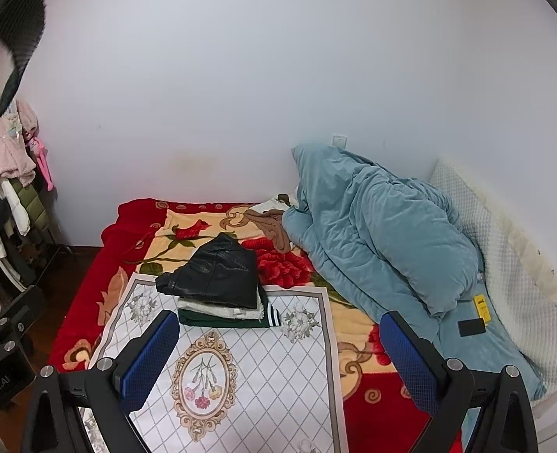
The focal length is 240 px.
[request] Estimate the real-world distance between pixel (476, 216) and pixel (343, 434).
[reply] 124.5 centimetres
[request] How much distance separates the camera from pixel (343, 434)?
[reply] 55.4 centimetres
[request] Find the distance between pixel (244, 185) and the camera.
[reply] 146.5 centimetres
